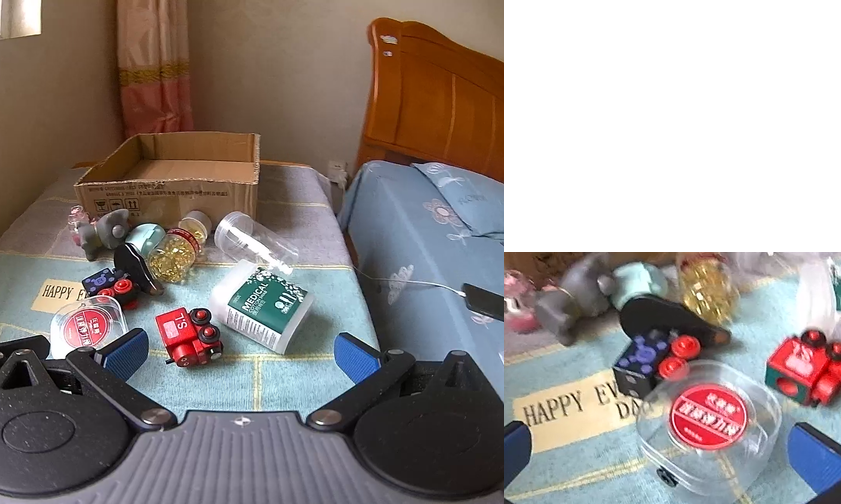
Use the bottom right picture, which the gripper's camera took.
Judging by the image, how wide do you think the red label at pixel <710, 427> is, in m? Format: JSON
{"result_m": 0.044}
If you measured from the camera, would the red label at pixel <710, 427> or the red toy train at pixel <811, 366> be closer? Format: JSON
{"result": "red label"}
